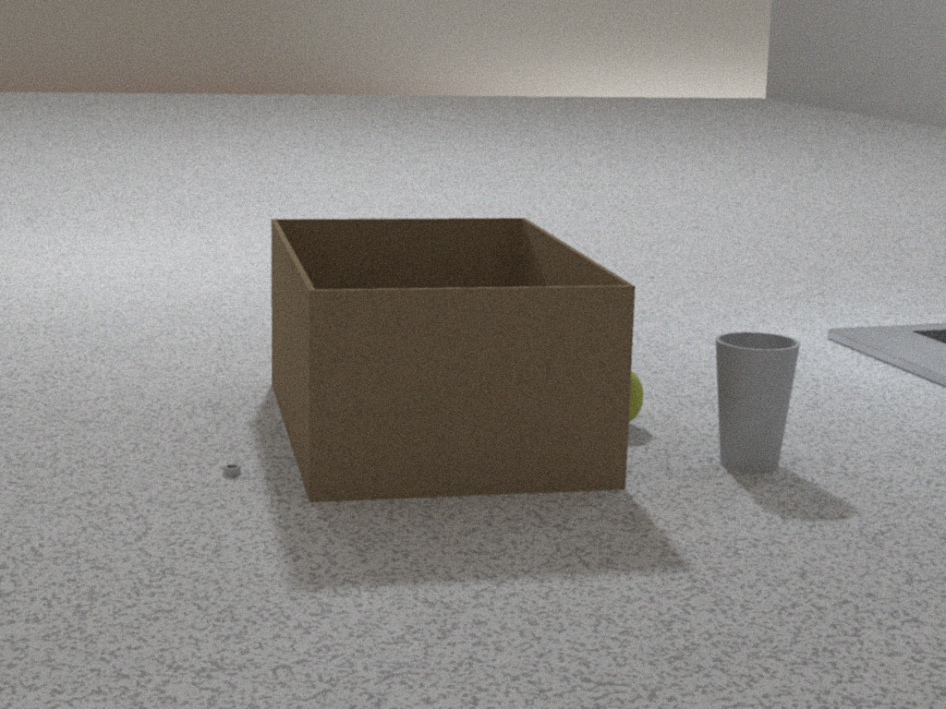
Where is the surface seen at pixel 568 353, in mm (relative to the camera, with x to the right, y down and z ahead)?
(76, -1, 1253)

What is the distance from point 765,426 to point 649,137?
3217 millimetres

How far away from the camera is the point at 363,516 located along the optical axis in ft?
3.965

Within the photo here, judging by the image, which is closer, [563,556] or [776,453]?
[563,556]

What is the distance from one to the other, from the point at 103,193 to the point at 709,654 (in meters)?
2.253

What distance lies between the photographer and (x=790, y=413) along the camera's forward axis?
1.540 metres

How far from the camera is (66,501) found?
4.020 ft

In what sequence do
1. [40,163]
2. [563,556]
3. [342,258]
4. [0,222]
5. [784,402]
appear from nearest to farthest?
[563,556]
[784,402]
[342,258]
[0,222]
[40,163]

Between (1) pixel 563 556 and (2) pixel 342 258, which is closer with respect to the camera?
(1) pixel 563 556

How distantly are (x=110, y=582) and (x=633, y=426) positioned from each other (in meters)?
0.582

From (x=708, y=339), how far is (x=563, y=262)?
45.9 cm

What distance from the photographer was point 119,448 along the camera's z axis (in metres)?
1.369

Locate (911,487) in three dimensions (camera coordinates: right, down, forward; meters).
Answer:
(0.367, 0.112, 1.314)

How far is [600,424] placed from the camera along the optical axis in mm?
1273

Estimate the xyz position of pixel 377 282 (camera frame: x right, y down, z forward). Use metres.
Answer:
(-0.097, -0.073, 1.593)

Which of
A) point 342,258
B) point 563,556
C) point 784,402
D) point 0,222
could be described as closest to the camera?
point 563,556

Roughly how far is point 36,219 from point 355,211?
55.7 centimetres

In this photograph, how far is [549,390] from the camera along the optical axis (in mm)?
1257

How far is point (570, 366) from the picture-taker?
125.6 centimetres

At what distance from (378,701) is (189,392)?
71.9 cm

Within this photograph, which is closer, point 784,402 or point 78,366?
point 784,402

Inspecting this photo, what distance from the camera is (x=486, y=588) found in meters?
1.069

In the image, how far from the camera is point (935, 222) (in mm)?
2883
